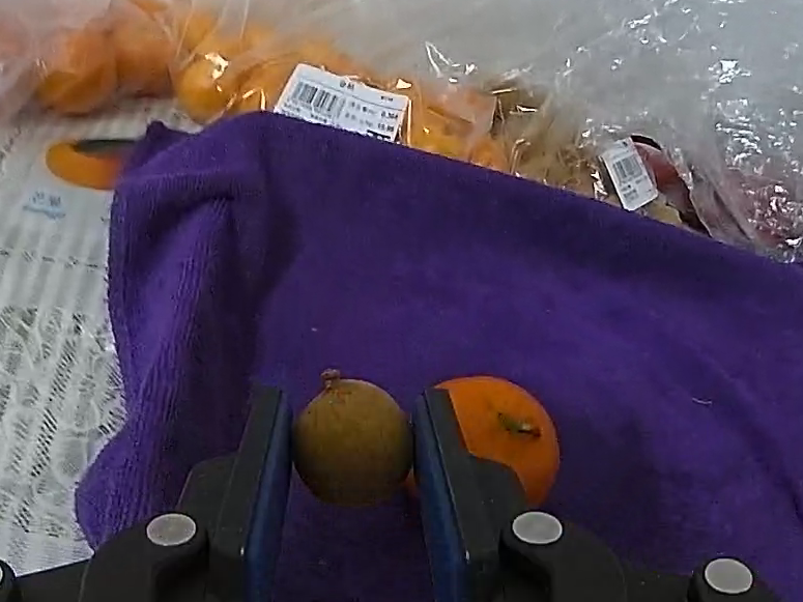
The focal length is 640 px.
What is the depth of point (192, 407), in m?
0.14
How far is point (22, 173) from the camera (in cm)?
22.6
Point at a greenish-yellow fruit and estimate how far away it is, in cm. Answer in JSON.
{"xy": [351, 435], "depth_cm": 10.7}
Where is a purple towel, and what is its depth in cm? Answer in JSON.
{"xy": [703, 379], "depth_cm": 23.7}
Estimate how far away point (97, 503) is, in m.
0.12
